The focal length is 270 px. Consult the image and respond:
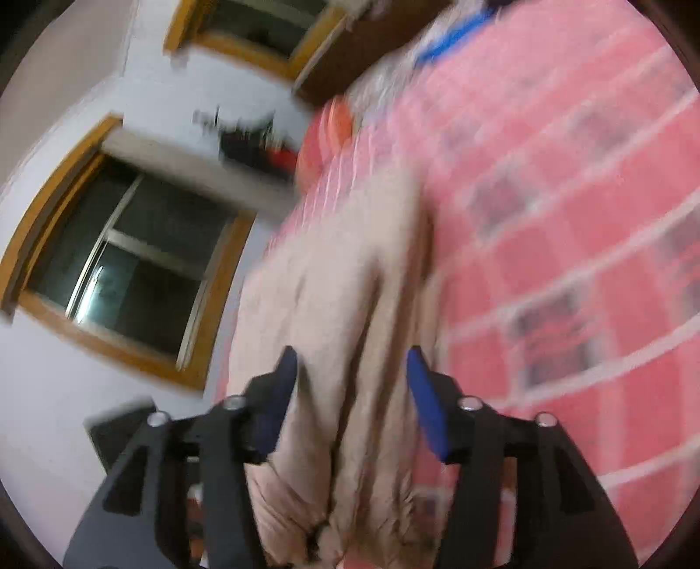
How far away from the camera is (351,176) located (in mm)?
332

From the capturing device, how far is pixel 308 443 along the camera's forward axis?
4.17 inches

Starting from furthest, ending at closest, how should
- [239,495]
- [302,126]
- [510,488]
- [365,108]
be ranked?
[302,126], [365,108], [510,488], [239,495]

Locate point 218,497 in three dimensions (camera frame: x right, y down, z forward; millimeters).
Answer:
(-28, 45, 38)

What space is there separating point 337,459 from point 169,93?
3.140m

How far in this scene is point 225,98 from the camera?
6.713 feet

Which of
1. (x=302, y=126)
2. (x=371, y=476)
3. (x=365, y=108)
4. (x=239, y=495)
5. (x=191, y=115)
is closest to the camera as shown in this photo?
(x=239, y=495)

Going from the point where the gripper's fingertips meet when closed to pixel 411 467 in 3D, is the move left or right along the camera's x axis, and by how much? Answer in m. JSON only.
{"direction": "right", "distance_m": 0.027}

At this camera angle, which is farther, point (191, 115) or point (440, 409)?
point (191, 115)

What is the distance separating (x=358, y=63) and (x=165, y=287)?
7.792 ft

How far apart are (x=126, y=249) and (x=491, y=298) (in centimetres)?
219.0

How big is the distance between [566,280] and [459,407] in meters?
0.061

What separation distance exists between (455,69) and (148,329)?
194.7cm

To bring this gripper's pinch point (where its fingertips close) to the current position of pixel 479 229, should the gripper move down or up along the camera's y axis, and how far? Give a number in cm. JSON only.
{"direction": "up", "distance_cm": 6.6}

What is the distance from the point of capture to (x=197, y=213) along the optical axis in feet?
5.999

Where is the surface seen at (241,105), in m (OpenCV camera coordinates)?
(-1.156, -1.899, 2.151)

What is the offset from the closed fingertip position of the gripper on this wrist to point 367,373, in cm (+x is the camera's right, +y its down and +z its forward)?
(0.6, 0.3, -1.1)

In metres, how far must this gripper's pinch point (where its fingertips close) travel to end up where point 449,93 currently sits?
0.245

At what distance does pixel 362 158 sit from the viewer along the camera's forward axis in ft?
1.056

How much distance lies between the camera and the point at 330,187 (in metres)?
0.398

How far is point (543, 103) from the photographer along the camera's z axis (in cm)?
9.9

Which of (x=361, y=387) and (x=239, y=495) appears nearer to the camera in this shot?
(x=239, y=495)

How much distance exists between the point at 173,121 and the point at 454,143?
270.1cm

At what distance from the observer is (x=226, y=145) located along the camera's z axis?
6.291 feet

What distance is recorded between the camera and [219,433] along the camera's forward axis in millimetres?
59

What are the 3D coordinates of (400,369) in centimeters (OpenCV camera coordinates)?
(2.3, 3.9, 12.3)
